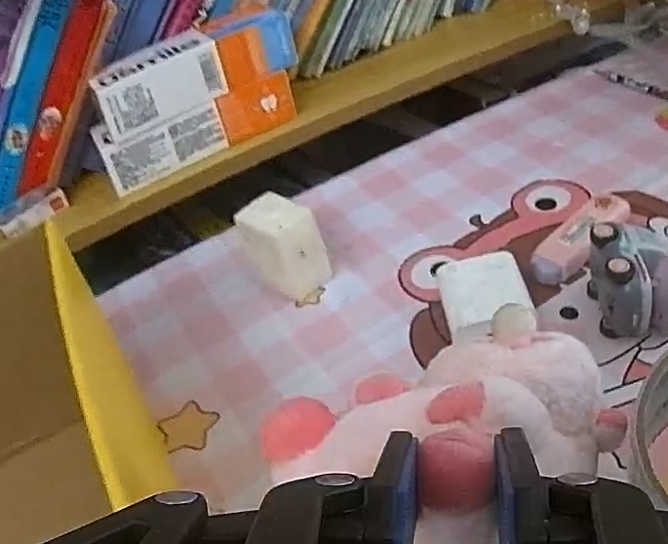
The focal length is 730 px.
What is the Euclidean distance between the spot at 555,123 and the spot at 243,434? [cm] Leave out the unit. 33
What is the Euclidean distance between the spot at 209,10 and the spot at 260,534? [cm] Leave out the unit. 50
What is the Euclidean distance between the spot at 378,508 and the spot at 546,134? [cm] Leave out the unit. 46
quick q: the spot at 243,434 under 70 cm from the cam? yes
Estimate the camera's range to the spot at 546,134. [cm] Leave out the unit. 52
Which is farther away in this picture, the spot at 378,508 or the spot at 433,532? spot at 433,532
